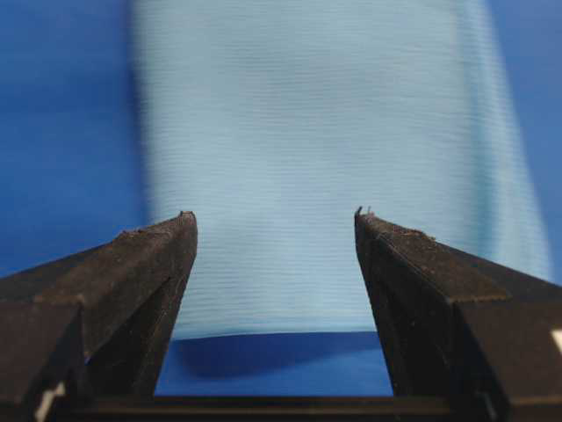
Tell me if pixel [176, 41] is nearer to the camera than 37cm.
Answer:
yes
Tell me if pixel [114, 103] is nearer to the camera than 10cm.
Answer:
no
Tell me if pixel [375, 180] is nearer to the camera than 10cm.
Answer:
no
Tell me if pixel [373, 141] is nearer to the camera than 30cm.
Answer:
yes
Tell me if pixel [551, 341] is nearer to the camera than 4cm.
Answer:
no
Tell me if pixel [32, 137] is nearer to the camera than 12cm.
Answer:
no
